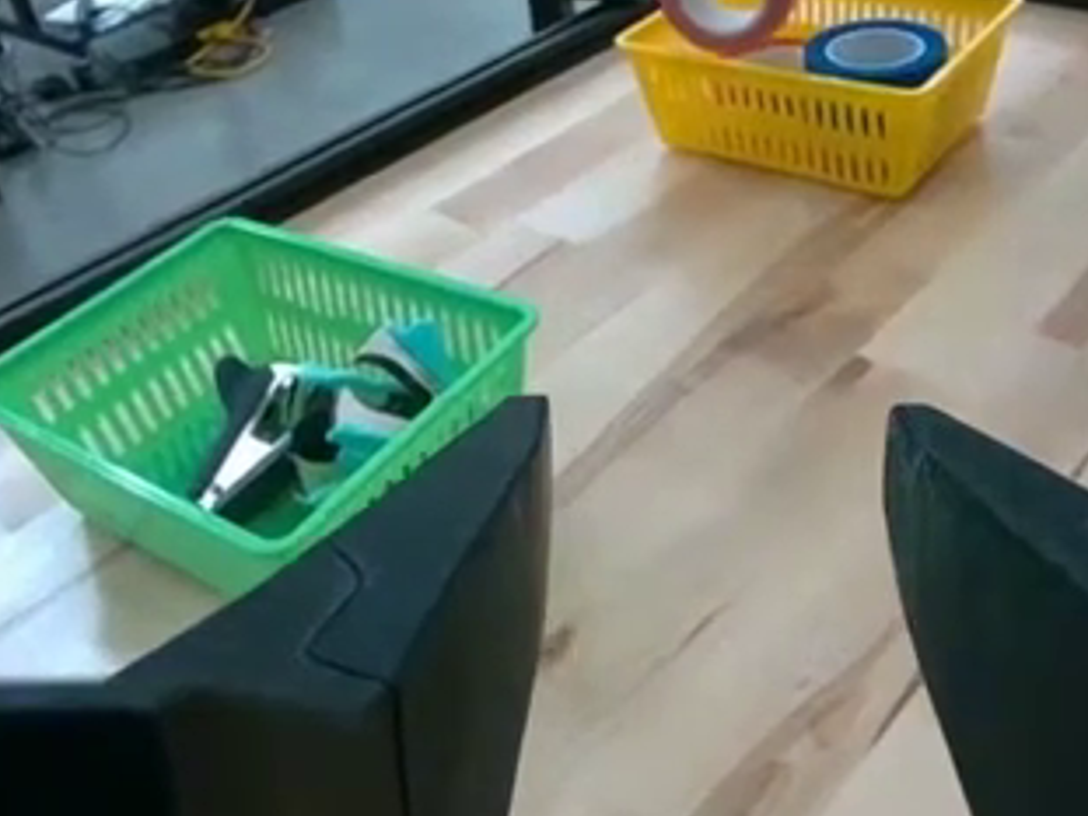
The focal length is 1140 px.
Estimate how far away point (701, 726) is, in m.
0.327
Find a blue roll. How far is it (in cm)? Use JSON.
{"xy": [876, 54], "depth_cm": 59.1}
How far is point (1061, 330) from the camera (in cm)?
49.4
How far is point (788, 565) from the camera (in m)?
0.381
